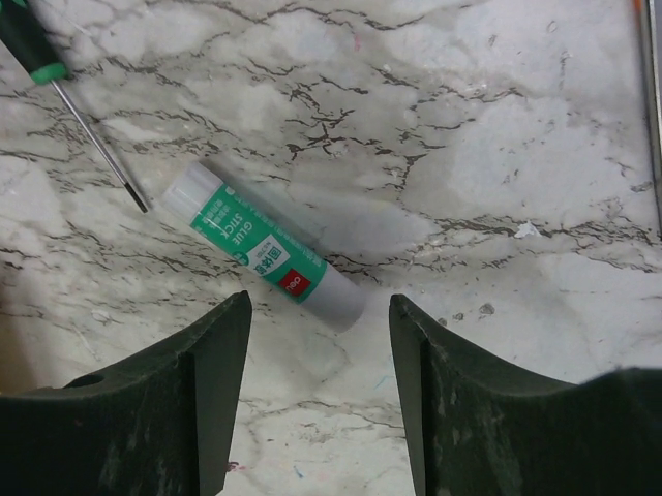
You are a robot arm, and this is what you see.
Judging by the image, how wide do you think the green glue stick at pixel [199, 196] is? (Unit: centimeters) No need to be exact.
2 cm.
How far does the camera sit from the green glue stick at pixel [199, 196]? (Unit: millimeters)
138 mm.
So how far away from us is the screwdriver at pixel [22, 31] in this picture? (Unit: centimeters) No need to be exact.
12 cm.
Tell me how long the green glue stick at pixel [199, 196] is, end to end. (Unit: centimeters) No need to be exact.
9 cm.
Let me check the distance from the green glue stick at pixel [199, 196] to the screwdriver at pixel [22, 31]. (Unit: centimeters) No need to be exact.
7 cm.
